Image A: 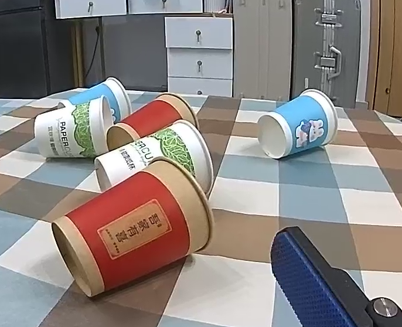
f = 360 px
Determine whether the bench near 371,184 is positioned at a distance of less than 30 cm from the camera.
Nope
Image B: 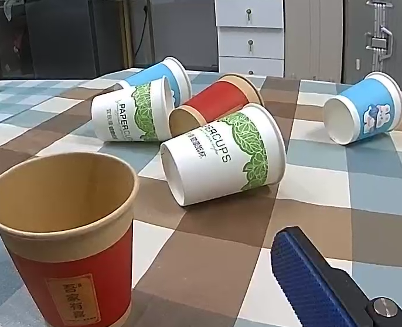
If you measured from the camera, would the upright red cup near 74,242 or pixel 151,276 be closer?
The upright red cup near 74,242
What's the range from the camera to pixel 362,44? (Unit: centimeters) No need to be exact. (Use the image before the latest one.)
214 cm
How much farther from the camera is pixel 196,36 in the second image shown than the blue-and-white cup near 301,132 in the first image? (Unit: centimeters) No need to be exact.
190 cm
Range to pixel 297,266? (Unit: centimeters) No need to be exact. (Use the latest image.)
10 cm
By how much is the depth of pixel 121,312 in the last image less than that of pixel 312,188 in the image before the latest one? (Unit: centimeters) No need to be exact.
19 cm
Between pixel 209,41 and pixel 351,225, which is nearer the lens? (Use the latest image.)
Pixel 351,225
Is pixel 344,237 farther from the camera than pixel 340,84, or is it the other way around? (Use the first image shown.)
Pixel 340,84
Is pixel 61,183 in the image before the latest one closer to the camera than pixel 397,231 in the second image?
Nope
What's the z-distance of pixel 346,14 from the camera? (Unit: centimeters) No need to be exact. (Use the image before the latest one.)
155 cm
